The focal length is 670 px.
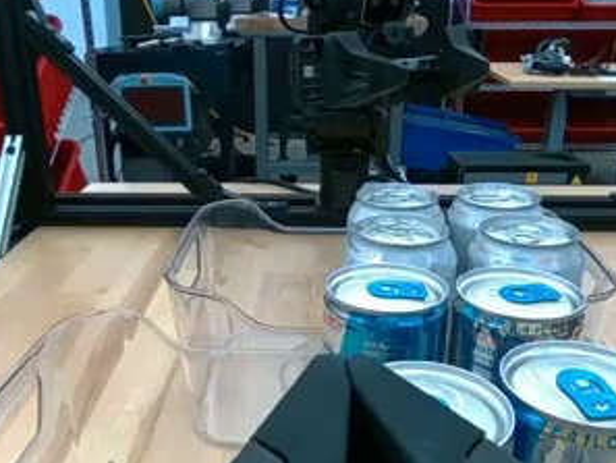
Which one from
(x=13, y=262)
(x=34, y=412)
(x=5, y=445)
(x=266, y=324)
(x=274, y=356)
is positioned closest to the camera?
(x=5, y=445)

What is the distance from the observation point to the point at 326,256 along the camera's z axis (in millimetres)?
699

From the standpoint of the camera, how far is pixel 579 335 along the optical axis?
26.7 centimetres

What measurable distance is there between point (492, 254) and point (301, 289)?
27.1 cm

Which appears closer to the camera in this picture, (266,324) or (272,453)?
(272,453)

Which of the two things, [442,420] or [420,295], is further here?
[420,295]

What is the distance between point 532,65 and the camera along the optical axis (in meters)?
2.991

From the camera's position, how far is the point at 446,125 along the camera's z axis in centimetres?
298.7

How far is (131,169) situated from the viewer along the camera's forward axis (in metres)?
3.173

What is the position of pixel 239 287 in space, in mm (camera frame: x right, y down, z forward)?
(-64, 53, 624)

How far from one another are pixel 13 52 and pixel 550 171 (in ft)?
6.811

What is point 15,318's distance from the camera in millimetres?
561

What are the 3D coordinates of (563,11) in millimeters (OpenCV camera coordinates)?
(1315, -1133, 3577)

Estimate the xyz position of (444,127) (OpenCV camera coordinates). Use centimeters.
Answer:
(59.1, -44.7, 297.3)

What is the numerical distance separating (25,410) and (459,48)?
42.8 cm

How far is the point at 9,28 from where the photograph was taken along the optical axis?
28.23 inches

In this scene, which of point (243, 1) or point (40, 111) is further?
point (243, 1)

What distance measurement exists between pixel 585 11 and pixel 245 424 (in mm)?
3714

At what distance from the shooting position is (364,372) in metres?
0.099

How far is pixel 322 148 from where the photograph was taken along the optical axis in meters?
0.747

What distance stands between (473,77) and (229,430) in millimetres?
328

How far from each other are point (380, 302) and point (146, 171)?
3029 millimetres

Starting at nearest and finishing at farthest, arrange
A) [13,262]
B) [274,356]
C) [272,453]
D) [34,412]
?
[272,453] < [34,412] < [274,356] < [13,262]
